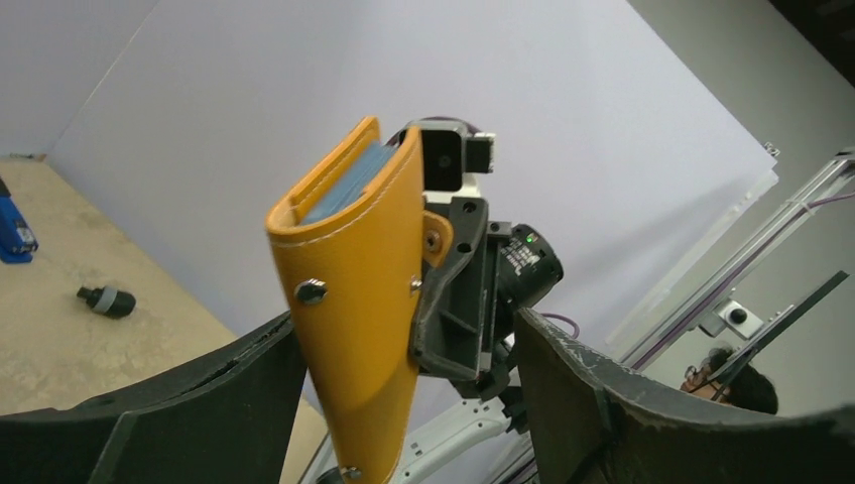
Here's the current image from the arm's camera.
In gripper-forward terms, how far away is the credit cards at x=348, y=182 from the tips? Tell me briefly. The credit cards at x=348, y=182 is 0.010 metres ahead.
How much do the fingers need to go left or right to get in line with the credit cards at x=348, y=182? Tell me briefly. 0.015 metres to the left or so.
